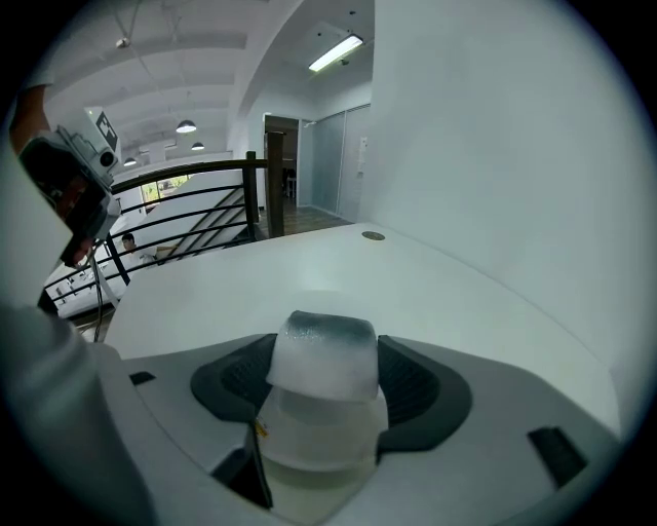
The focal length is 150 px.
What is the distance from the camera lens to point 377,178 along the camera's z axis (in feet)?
1.508

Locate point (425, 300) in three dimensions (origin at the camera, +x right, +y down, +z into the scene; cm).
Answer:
(15.5, 6.0, 21.4)

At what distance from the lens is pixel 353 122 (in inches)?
103.42

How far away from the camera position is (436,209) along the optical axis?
1.125 feet

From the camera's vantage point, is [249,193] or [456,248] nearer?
[456,248]

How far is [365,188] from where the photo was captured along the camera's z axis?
50.7 cm

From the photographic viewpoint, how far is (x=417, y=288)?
23.9 cm

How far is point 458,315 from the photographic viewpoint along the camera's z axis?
184mm

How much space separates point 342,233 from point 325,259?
0.469ft

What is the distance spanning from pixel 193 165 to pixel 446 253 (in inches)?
65.57

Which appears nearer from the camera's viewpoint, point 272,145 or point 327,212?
point 272,145

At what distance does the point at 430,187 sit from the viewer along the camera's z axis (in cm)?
33.8

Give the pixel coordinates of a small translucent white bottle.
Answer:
(322,384)

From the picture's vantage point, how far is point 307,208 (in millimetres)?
4601

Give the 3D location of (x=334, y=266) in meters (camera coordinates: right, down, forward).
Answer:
(0.015, 0.008, 0.278)

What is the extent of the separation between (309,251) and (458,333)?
0.291 metres

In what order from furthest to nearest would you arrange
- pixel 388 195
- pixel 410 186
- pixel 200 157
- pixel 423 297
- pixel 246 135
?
pixel 200 157 → pixel 246 135 → pixel 388 195 → pixel 410 186 → pixel 423 297

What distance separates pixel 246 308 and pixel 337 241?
24.9 centimetres
